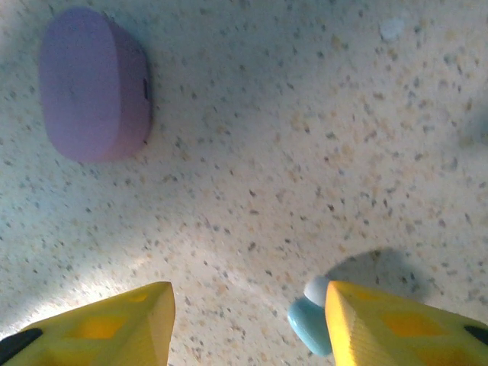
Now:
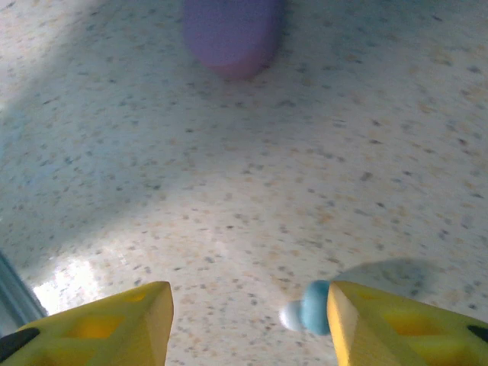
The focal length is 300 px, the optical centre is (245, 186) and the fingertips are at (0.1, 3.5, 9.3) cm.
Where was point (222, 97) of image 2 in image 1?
[111, 175]
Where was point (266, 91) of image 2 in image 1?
[150, 166]
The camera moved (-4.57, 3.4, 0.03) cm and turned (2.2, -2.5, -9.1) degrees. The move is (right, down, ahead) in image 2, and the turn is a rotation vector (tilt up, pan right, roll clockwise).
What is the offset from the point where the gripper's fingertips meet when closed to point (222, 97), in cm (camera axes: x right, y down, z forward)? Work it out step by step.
In image 1: (111, 175)
Lens distortion: small
Without the rotation = (111, 175) rotated by (-2.2, 2.5, 9.1) degrees = (129, 167)
Shift in x = 129 − 222 = -93 px
Pixels from centre = 129 − 245 = -116 px
Depth = (focal length × move right − pixels from centre × move ahead) ÷ shift = (300 × (-4.57) − (-116) × 0.03) ÷ (-93) = (-1371 − (-3.48)) ÷ (-93) = -1367.52 ÷ (-93) = 14.7 cm
Right of the camera = (x − centre x) × depth ÷ focal length = (222 − 245) × 14.7 ÷ 300 = -1.1 cm
Down from the camera = (y − centre y) × depth ÷ focal length = (97 − 186) × 14.7 ÷ 300 = -4.4 cm
From the fingertips = (right, down, depth) − fingertips = (-1.1, -4.4, 14.7) − (0.1, 3.5, 9.3) = (-1.2, -7.9, 5.4) cm
Would closing now pinch that exact spot? no
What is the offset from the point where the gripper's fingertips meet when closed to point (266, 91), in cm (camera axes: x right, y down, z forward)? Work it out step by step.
In image 1: (150, 166)
Lens distortion: small
Without the rotation = (150, 166) rotated by (-2.2, 2.5, 9.1) degrees = (168, 164)
Shift in x = 168 − 266 = -98 px
Pixels from centre = 168 − 245 = -77 px
Depth = (focal length × move right − pixels from centre × move ahead) ÷ shift = (300 × (-4.57) − (-77) × 0.03) ÷ (-98) = (-1371 − (-2.31)) ÷ (-98) = -1368.69 ÷ (-98) = 14.0 cm
Right of the camera = (x − centre x) × depth ÷ focal length = (266 − 245) × 14.0 ÷ 300 = 1.0 cm
Down from the camera = (y − centre y) × depth ÷ focal length = (91 − 186) × 14.0 ÷ 300 = -4.4 cm
From the fingertips = (right, down, depth) − fingertips = (1.0, -4.4, 14.0) − (0.1, 3.5, 9.3) = (0.9, -7.9, 4.7) cm
Would closing now pinch that exact spot? no
